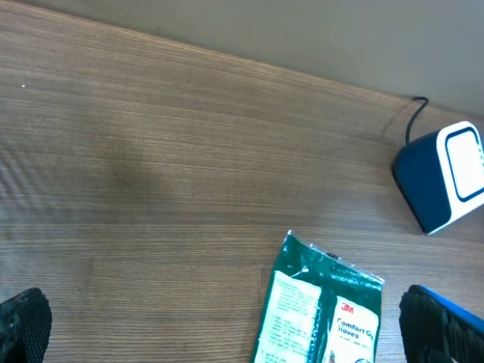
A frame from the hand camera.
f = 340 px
Query: Operator question: is the green pack @ (318, 333) on the right of the gripper?
Result: Yes.
Query: My camera shows the green pack @ (318, 333); should I move up or down in this frame to point straight at it?
Result: down
Query: How far must the end effector move forward until its tips are level with the green pack @ (318, 333), in millimeters? Digits only.
Result: 165
